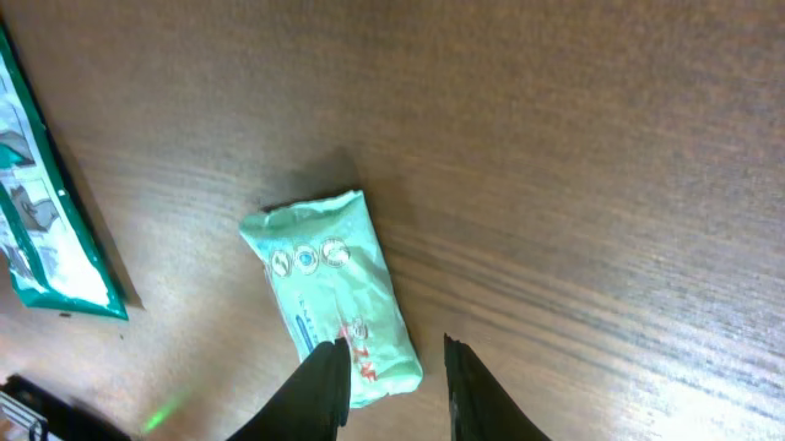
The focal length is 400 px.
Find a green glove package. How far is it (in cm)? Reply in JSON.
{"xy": [312, 239], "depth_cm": 18.0}
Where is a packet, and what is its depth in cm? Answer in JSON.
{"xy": [61, 281], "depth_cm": 31.0}
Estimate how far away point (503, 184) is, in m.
0.163
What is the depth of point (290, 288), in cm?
18.9
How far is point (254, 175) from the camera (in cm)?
21.4
